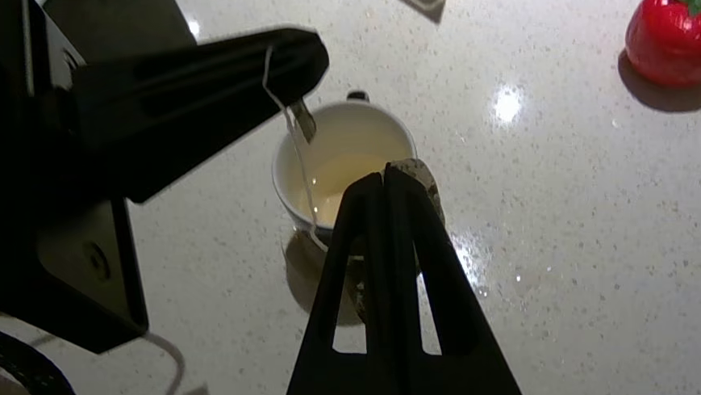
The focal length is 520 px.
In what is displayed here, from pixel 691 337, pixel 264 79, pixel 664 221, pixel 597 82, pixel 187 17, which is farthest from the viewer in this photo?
pixel 187 17

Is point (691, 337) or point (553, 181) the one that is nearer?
point (691, 337)

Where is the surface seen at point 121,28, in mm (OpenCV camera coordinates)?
(-181, -133, 408)

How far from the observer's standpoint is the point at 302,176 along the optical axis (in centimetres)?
35.2

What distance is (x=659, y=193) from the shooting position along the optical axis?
1.259 ft

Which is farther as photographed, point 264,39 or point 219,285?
point 219,285

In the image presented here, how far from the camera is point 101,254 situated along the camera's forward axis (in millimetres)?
145

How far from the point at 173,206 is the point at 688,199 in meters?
0.402

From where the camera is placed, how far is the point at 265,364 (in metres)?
0.370

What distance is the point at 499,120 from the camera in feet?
1.411

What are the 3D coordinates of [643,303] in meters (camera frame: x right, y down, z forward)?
(0.199, 0.072, 0.352)

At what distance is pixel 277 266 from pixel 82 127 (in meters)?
0.274

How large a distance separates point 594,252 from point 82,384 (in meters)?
0.387

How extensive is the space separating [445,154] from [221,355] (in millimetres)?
233

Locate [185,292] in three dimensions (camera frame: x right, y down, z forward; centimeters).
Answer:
(-13.0, 7.5, 40.3)

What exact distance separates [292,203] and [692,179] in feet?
0.970

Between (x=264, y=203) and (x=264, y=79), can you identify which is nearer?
(x=264, y=79)

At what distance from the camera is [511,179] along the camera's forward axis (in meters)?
0.405

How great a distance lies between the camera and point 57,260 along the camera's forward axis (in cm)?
12.3

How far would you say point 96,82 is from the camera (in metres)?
0.148

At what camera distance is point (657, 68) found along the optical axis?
397 mm

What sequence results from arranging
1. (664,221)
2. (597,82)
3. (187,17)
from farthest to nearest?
(187,17) > (597,82) > (664,221)

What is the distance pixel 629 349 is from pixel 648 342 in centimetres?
1.3
